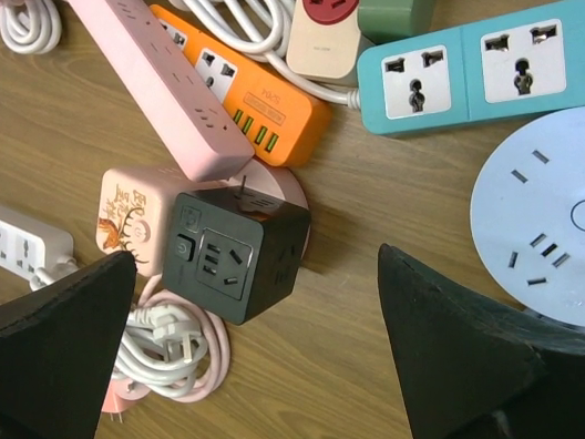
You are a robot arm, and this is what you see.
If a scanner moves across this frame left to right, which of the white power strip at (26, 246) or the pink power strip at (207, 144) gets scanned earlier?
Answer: the white power strip
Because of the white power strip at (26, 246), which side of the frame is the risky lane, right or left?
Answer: left
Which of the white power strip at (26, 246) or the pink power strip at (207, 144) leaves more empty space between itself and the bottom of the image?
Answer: the pink power strip
